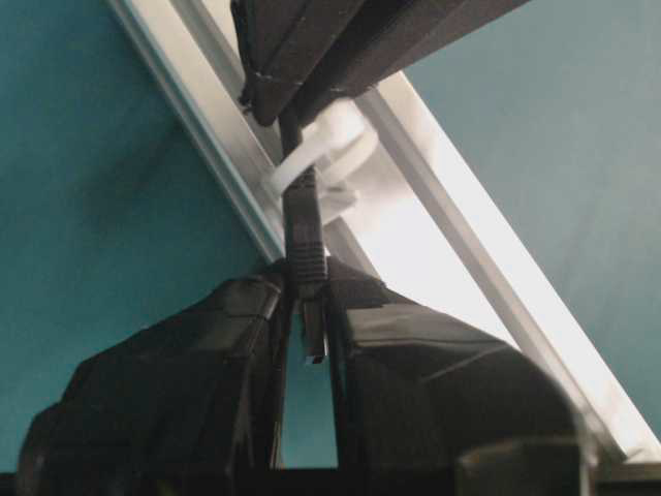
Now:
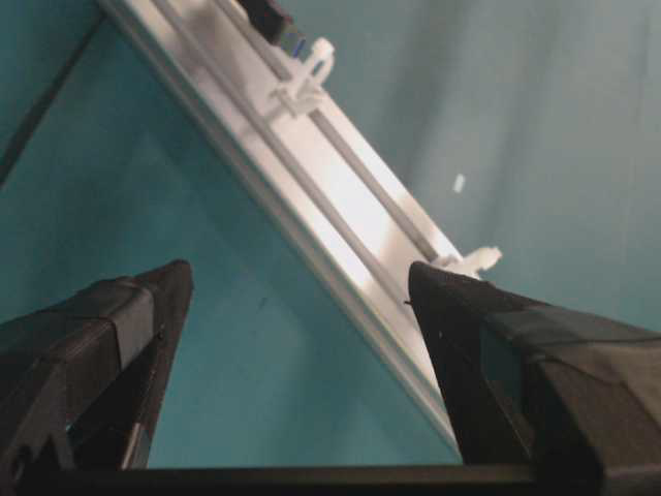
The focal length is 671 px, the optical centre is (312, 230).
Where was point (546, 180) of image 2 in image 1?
out of view
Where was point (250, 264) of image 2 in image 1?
out of view
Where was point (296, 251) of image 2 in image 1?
out of view
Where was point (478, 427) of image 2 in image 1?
on the gripper
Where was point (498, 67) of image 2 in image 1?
out of view
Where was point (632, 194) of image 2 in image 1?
out of view
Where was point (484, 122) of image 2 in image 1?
out of view
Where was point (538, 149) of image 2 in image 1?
out of view
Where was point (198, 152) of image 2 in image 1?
out of view
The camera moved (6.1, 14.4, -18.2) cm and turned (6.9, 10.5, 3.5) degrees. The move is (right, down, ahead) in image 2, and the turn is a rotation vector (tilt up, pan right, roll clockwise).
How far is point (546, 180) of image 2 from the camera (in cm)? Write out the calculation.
In image 1: out of view, so can't triangulate
Depth by eye ≈ 40.3 cm
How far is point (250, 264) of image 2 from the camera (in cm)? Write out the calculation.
In image 1: out of view, so can't triangulate
Depth by eye ≈ 33.0 cm
